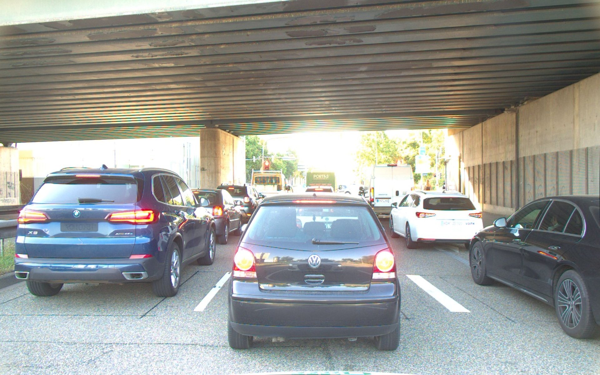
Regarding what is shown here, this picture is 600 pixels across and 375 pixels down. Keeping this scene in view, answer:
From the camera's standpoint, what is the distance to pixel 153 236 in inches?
250

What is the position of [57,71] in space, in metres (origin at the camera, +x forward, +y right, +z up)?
(15.88, -7.79, 3.39)

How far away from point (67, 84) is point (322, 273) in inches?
660

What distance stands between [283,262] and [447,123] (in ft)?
98.2

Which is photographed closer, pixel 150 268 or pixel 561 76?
pixel 150 268

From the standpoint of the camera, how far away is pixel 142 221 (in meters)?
6.35

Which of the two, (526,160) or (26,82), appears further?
(526,160)

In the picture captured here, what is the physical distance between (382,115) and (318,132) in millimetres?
8430

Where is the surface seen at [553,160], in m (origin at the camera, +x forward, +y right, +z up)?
(18.19, 8.95, 0.82)

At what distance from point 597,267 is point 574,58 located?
12.6 meters

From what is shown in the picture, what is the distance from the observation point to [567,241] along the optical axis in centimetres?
577

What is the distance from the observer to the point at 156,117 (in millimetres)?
27153

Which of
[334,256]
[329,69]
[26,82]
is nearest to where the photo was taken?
[334,256]

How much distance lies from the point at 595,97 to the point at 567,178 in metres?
3.03

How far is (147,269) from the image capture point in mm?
6217

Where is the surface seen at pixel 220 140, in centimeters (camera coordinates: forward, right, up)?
(3075, -512, 254)

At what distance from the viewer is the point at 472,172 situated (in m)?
29.1

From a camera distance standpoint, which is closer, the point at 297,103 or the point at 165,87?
the point at 165,87

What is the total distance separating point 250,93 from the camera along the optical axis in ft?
66.3

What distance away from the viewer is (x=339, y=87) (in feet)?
63.1

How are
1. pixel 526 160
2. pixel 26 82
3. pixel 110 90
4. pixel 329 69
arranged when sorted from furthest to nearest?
pixel 526 160 → pixel 110 90 → pixel 26 82 → pixel 329 69

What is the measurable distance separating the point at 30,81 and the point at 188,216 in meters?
12.6

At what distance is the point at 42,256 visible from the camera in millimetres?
6178
